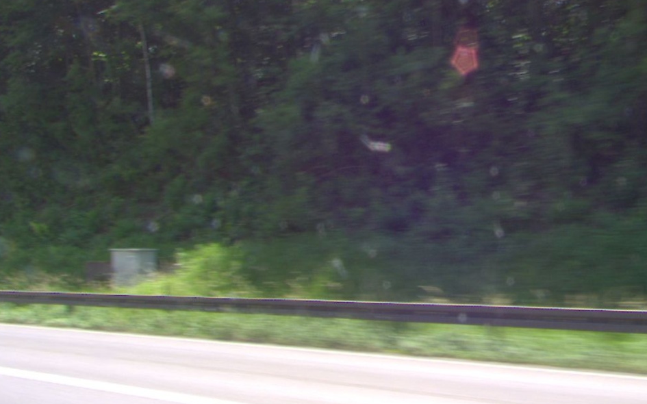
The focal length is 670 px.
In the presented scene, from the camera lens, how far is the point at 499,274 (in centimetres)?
1369

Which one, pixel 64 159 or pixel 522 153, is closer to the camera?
pixel 522 153

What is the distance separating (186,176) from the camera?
2951cm

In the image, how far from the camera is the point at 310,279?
16.3 metres

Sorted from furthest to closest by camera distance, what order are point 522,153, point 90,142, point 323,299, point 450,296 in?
point 90,142 → point 522,153 → point 323,299 → point 450,296

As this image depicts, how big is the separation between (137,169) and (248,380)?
23.3 m

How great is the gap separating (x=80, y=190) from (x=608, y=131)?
969 inches

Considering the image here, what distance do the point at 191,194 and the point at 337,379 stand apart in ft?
64.6

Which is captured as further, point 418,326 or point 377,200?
point 377,200

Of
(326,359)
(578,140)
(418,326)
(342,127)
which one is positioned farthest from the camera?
(342,127)

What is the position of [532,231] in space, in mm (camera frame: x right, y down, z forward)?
(4753, 635, 14812)

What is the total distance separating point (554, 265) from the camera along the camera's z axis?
43.4 ft

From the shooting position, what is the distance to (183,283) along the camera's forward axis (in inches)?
694

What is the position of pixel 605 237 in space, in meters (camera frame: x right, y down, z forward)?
(5.77, 0.66, 13.07)

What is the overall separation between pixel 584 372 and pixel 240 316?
7.22 metres

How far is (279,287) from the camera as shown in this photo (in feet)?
54.0

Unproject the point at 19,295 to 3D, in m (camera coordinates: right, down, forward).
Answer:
(-7.96, 2.45, 19.47)

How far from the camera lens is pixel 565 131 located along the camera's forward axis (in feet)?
52.4

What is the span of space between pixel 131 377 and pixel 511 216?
905 cm

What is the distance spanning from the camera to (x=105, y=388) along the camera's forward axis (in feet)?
27.2

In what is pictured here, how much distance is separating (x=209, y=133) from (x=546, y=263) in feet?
61.9

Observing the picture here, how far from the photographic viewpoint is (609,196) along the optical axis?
15.2 metres

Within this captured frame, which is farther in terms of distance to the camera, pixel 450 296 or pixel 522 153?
pixel 522 153
